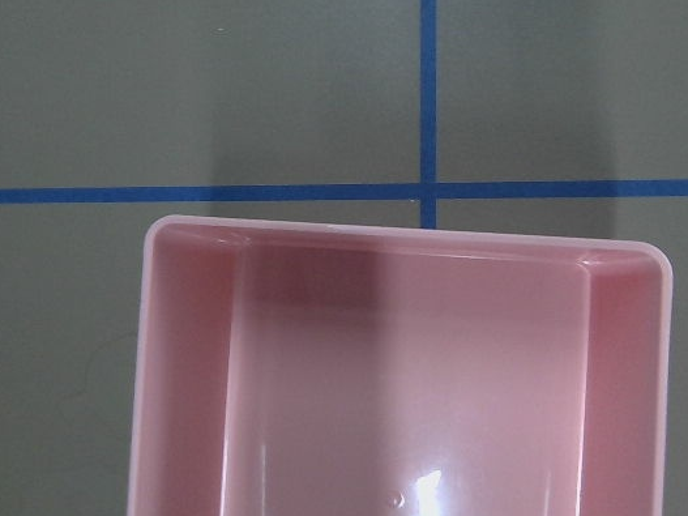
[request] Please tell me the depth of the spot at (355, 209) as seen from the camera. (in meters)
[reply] 0.389 meters
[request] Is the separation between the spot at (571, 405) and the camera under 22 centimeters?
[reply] No
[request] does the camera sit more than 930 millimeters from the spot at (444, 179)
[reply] No
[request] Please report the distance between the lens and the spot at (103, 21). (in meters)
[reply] 0.417 meters
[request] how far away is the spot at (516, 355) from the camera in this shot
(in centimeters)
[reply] 36.9 centimeters
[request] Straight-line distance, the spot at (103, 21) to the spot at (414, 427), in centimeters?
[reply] 34.3 centimeters
